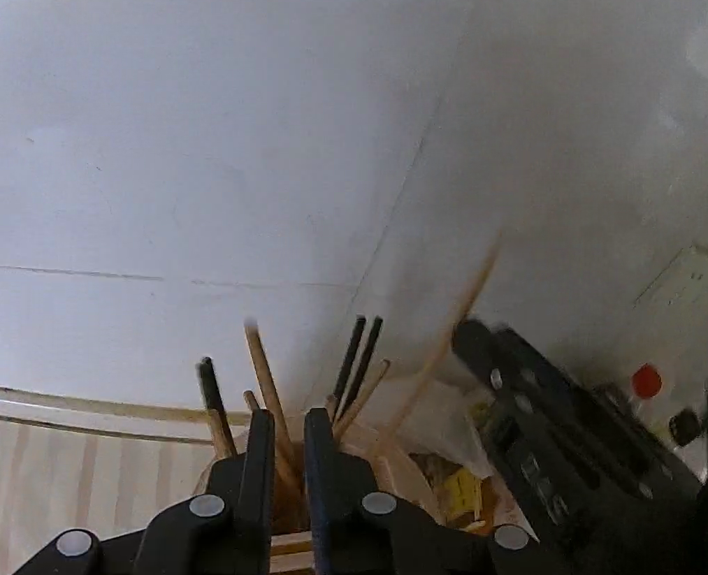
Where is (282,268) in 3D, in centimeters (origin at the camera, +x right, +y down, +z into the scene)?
(-3.8, -1.0, 22.9)

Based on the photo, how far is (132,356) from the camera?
0.273m

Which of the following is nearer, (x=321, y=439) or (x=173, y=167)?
(x=321, y=439)

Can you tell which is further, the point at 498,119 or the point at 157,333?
the point at 157,333

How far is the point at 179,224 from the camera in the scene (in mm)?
193

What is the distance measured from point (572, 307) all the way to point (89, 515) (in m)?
0.427

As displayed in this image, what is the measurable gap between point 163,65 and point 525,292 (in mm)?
237

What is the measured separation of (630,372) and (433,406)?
0.794ft

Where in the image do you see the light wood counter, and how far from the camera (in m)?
[13,497], 0.257 m

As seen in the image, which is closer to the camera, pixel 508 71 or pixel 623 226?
pixel 508 71

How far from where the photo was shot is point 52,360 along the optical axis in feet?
0.864

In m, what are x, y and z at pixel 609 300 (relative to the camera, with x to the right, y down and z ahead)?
(0.193, 0.006, 0.278)

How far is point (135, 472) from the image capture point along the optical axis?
321 millimetres

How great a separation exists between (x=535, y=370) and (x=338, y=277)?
0.403 ft

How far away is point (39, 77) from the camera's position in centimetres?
11.7

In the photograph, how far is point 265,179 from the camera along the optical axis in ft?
0.597

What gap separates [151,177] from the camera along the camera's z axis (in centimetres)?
16.9

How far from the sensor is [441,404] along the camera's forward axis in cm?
29.0
